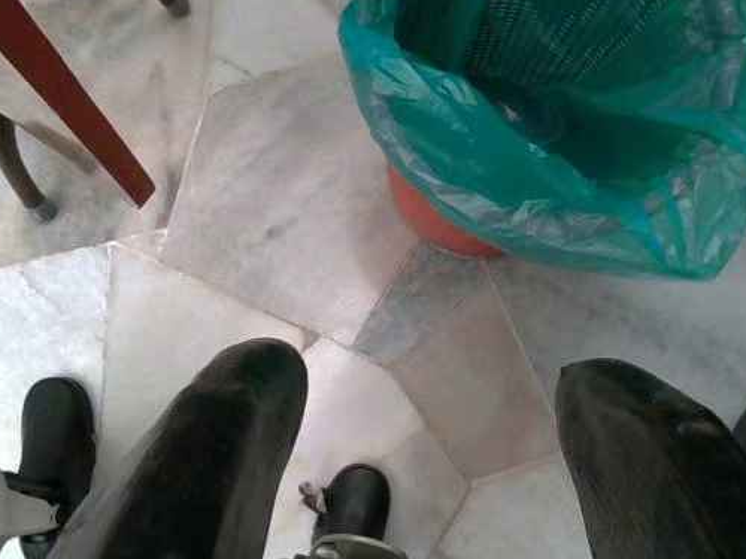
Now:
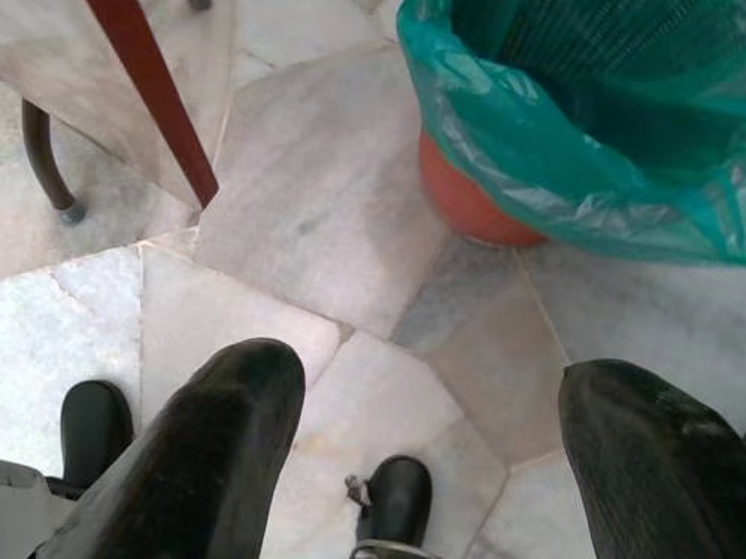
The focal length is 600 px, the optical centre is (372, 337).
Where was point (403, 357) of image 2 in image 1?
[366, 365]
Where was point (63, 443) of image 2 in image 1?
[23, 439]
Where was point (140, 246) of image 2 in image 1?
[109, 247]
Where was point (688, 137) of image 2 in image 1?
[641, 149]
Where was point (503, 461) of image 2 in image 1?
[464, 474]
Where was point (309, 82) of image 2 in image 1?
[283, 89]
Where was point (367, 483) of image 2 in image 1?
[324, 491]
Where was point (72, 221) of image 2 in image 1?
[43, 220]
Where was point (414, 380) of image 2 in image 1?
[376, 389]
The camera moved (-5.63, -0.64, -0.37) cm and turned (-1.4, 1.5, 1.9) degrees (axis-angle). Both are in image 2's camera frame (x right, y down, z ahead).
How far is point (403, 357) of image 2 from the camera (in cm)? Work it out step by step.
In image 1: (366, 365)
Lens distortion: small
Corrected for the turn = (366, 365) rotated by (1.4, -1.5, -1.9) degrees = (351, 351)
Shift in x = 351 - 403 = -52 px
Pixels from centre = 351 - 372 = -21 px
Depth = (focal length * move right - pixels from centre * move ahead) / shift = (600 * (-5.63) - (-21) * (-0.37)) / (-52) = (-3378 - 7.77) / (-52) = -3385.77 / (-52) = 65.1 cm
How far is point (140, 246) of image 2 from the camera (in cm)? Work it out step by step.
In image 1: (109, 247)
Lens distortion: small
Corrected for the turn = (109, 247) rotated by (1.4, -1.5, -1.9) degrees = (86, 240)
Shift in x = 86 - 140 = -54 px
Pixels from centre = 86 - 372 = -286 px
Depth = (focal length * move right - pixels from centre * move ahead) / shift = (600 * (-5.63) - (-286) * (-0.37)) / (-54) = (-3378 - 105.82) / (-54) = -3483.82 / (-54) = 64.5 cm
